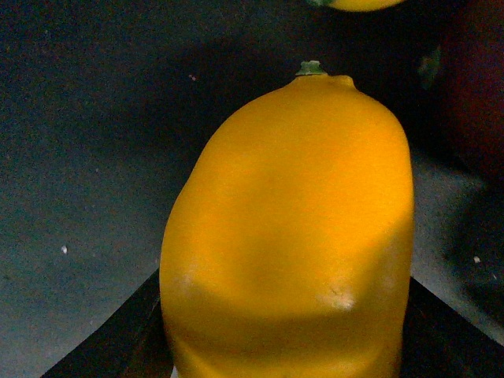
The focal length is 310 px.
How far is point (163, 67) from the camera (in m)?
0.111
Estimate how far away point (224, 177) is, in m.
0.068
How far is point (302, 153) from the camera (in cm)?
6.5
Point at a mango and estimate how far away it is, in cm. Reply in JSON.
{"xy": [291, 220], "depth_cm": 6.3}
